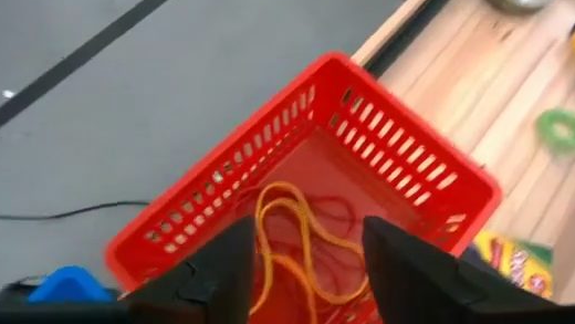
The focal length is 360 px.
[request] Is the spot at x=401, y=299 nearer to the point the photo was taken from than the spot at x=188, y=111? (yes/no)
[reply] yes
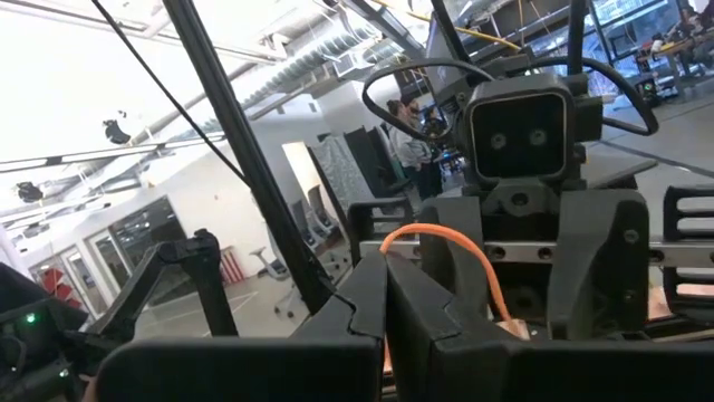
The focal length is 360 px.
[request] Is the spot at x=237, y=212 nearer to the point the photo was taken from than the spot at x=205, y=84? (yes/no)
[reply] no
